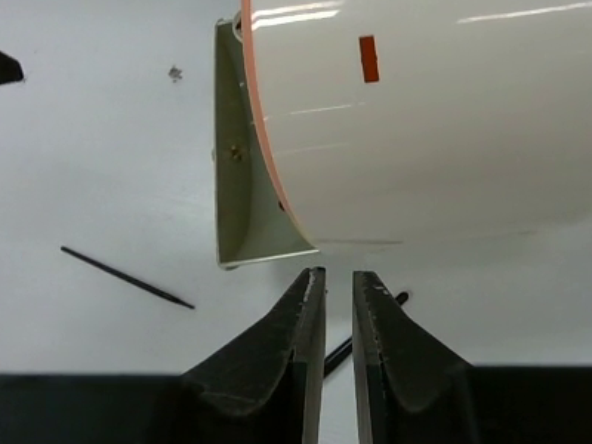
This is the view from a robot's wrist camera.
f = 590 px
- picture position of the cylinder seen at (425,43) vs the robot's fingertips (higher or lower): higher
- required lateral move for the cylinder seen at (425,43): right
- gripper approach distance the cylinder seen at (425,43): 0.151 m
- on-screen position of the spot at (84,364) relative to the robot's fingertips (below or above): below
